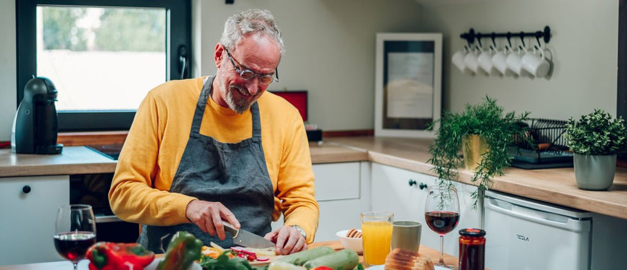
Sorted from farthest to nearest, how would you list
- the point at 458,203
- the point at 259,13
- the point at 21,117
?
the point at 21,117 > the point at 259,13 > the point at 458,203

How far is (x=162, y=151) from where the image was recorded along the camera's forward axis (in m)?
2.07

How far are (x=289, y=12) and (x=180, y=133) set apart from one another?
173 centimetres

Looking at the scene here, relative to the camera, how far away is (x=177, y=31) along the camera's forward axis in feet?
11.8

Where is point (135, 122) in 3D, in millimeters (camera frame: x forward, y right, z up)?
(2094, -538, 39)

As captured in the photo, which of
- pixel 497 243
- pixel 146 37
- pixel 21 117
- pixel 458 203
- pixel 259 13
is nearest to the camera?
pixel 458 203

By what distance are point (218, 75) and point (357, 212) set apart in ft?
4.47

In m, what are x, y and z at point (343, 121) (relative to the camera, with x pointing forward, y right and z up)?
(3.90, 0.17, 0.08)

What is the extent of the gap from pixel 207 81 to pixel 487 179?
3.35 ft

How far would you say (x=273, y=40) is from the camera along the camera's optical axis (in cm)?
201

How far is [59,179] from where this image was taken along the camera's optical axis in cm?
274

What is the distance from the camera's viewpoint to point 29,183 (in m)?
2.69

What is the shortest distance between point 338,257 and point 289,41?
2388 mm

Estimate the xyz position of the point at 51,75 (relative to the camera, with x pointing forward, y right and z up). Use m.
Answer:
(3.42, -1.29, 0.30)

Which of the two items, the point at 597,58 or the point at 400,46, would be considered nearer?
the point at 597,58

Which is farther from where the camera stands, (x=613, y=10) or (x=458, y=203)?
(x=613, y=10)

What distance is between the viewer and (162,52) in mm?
3627

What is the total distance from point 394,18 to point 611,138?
6.65 feet

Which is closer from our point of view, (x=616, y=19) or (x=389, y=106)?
(x=616, y=19)

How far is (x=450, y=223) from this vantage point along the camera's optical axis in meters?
1.52

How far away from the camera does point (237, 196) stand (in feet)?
6.88

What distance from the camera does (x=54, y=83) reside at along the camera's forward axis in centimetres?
332

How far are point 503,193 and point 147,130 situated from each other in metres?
1.23
